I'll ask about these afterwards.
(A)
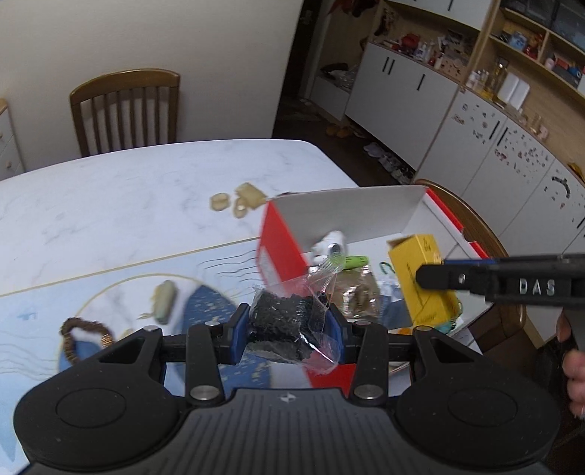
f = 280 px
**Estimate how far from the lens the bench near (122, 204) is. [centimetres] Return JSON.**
{"result_cm": 38.4}

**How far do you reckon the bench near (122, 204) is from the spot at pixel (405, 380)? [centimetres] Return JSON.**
{"result_cm": 47.8}

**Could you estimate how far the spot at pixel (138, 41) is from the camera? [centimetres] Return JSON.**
{"result_cm": 75.2}

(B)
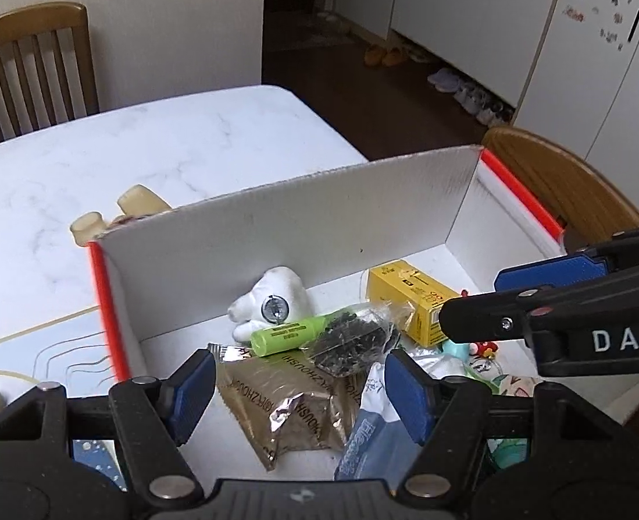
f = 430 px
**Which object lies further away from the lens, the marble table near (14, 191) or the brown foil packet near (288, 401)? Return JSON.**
{"result": "marble table"}

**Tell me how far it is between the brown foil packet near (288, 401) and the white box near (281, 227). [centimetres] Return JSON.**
{"result_cm": 10.8}

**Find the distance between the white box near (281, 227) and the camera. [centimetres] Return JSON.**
{"result_cm": 27.6}

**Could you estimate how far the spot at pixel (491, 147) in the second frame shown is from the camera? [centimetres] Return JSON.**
{"result_cm": 53.7}

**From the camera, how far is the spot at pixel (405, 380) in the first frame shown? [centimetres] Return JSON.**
{"result_cm": 29.3}

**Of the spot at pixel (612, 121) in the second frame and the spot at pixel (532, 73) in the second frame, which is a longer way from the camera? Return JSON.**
{"result": "spot at pixel (532, 73) in the second frame"}

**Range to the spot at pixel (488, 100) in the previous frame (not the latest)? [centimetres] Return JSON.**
{"result_cm": 133.6}

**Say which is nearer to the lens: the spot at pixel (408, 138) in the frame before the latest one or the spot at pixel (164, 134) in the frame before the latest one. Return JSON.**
{"result": "spot at pixel (164, 134) in the frame before the latest one"}

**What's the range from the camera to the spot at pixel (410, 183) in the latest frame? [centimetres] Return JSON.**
{"result_cm": 30.2}

